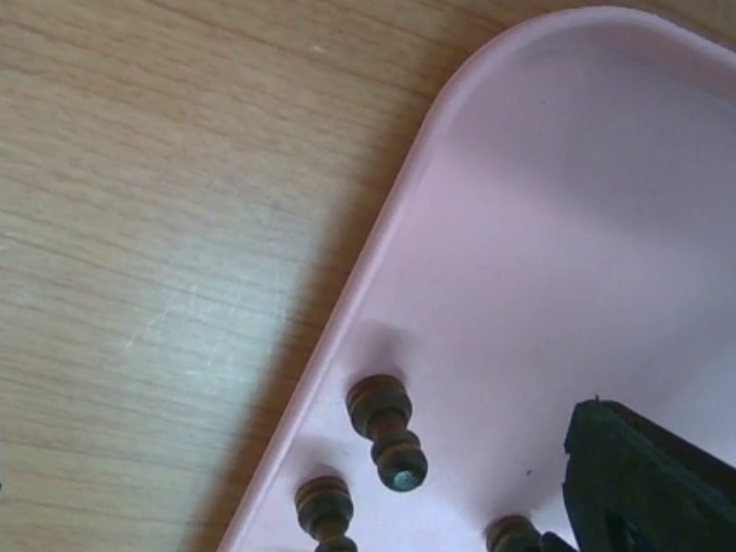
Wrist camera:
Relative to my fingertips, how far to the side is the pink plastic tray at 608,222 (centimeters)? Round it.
Right 8 centimetres.
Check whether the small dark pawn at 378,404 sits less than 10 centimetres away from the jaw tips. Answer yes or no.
Yes.
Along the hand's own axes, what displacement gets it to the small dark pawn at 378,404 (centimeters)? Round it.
Right 2 centimetres; down 4 centimetres; forward 6 centimetres.
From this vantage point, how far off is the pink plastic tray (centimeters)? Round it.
16 centimetres.
